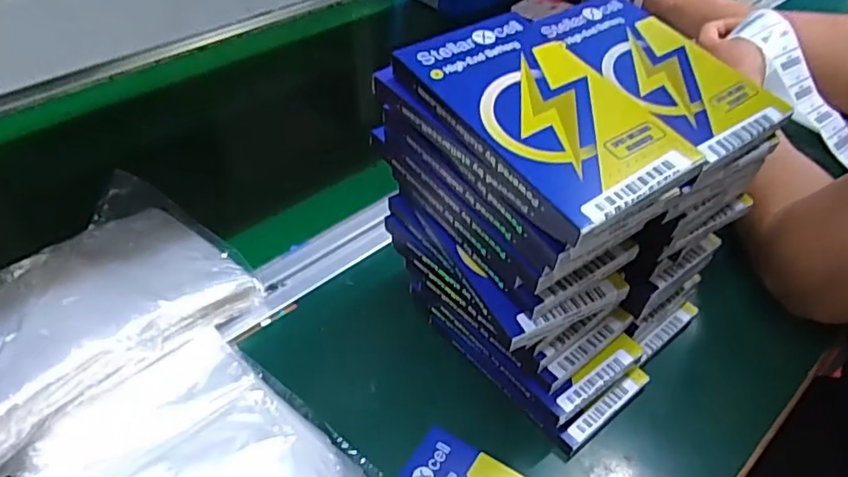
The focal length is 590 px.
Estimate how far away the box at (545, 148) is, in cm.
26.8
